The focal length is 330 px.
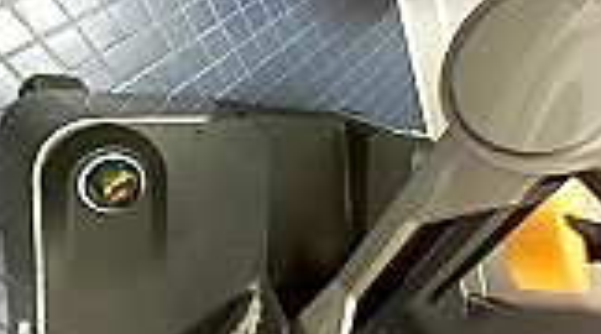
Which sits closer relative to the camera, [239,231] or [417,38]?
[239,231]

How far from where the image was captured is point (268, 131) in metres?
0.46

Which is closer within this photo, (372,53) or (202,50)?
(202,50)

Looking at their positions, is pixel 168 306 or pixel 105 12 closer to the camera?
pixel 168 306

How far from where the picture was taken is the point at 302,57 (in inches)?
29.76

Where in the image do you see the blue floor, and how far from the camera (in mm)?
(268, 57), 700 mm

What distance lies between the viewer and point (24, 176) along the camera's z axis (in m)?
0.26

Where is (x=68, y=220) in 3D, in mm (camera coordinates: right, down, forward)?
(-193, 45, 272)

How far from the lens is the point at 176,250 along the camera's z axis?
33.2 centimetres

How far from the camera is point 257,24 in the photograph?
0.67m

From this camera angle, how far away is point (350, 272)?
355 mm

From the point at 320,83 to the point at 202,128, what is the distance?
508 mm

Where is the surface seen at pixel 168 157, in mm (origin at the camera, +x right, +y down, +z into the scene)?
(-129, -9, 324)

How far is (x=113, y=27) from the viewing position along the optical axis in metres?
0.51

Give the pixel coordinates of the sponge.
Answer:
(543, 254)

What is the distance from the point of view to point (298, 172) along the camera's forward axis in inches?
19.28

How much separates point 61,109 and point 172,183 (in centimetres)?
11.4

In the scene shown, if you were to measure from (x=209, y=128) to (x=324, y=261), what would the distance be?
10.91 inches

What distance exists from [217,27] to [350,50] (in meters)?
0.37
